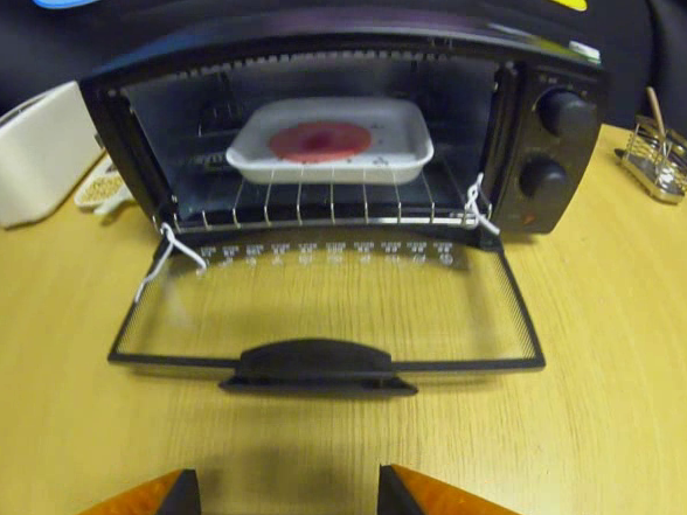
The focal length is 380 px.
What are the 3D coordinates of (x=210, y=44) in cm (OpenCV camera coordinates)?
(-6.3, -13.6, 16.7)

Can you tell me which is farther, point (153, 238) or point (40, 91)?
point (40, 91)

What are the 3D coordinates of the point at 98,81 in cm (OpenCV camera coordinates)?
(-13.4, -12.9, 16.9)

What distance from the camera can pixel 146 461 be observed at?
180mm

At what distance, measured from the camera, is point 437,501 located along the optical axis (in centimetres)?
10.0

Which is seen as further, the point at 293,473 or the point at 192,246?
the point at 192,246

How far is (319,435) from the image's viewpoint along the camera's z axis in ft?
0.666

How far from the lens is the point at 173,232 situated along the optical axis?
268mm

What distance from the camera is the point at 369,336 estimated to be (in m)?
0.250

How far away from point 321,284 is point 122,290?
16.9 cm

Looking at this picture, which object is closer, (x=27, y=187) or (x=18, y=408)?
(x=18, y=408)

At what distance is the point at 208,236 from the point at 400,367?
0.592ft

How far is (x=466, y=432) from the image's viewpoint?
0.207m

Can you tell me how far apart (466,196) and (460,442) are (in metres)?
0.187

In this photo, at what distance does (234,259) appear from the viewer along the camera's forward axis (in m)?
0.299

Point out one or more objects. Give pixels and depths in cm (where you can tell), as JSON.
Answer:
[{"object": "toaster oven", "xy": [349, 130], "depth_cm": 29.2}, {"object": "wooden table", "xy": [642, 376]}]

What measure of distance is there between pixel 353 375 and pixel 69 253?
1.054 ft

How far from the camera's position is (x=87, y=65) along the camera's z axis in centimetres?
49.6
